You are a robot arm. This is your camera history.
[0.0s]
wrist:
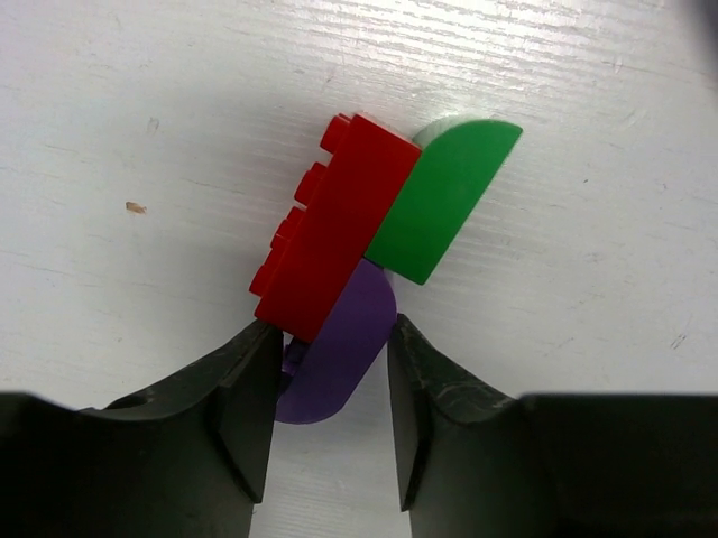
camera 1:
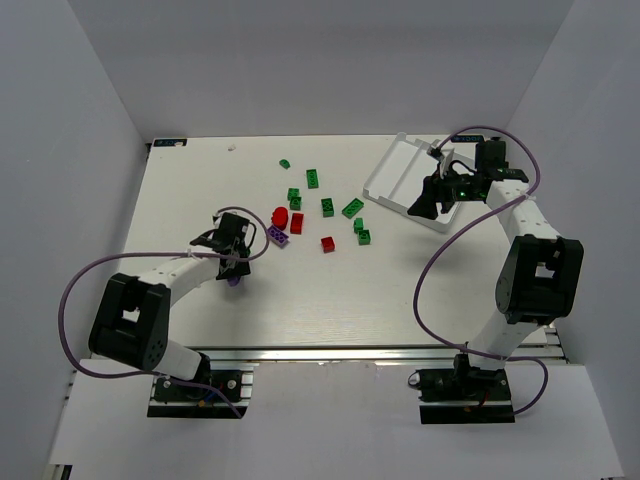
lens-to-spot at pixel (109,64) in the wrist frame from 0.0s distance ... 13.3 cm.
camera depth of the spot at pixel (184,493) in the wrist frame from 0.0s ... 6.6 cm.
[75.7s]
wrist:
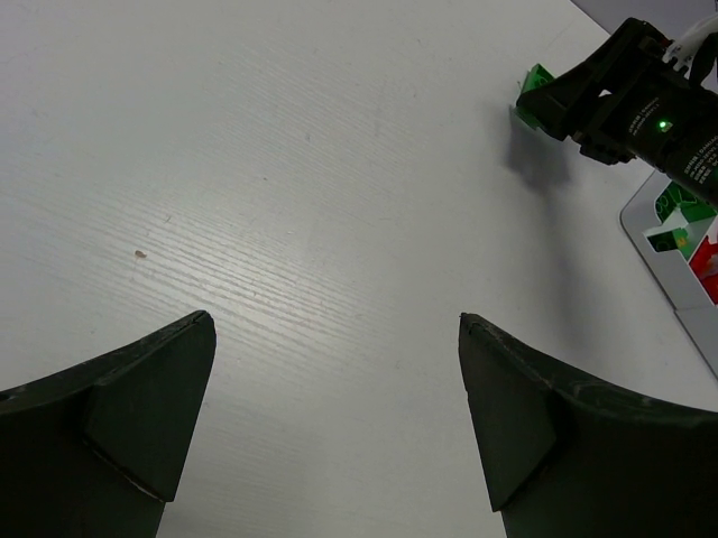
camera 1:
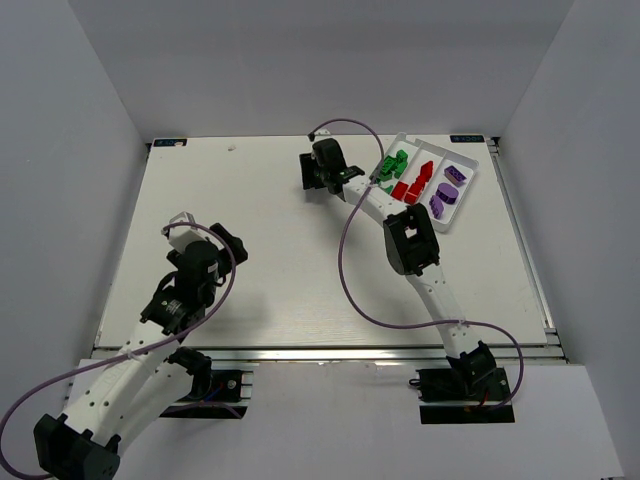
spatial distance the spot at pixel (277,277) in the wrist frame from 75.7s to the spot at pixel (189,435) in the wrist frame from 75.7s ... 19.1 cm.
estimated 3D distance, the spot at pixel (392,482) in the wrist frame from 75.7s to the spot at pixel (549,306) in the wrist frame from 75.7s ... 22.4 cm.
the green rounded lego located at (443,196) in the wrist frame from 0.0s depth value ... 12.1 cm.
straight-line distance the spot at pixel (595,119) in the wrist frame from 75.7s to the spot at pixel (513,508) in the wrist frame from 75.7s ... 35.8 cm.
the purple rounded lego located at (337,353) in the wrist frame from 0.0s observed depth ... 13.8 cm.
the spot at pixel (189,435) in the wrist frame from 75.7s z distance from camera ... 12.8 cm.
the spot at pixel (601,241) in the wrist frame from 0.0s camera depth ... 14.7 cm.
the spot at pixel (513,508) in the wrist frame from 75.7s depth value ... 9.9 cm.
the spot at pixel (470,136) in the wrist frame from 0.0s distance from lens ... 11.6 cm.
